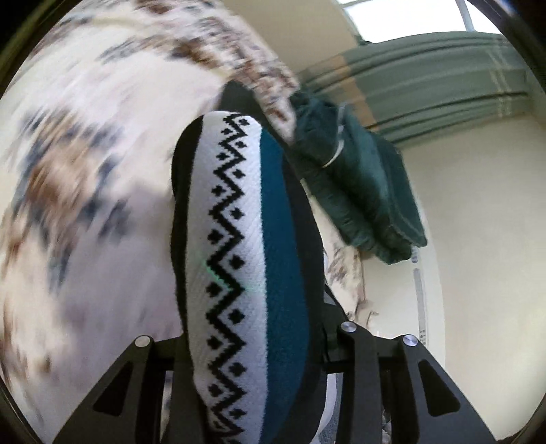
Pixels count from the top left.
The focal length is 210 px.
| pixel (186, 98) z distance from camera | 31.3 cm |
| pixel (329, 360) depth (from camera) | 6.9 cm |
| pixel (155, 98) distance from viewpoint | 25.6 cm |
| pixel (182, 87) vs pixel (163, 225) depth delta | 4.6 cm |
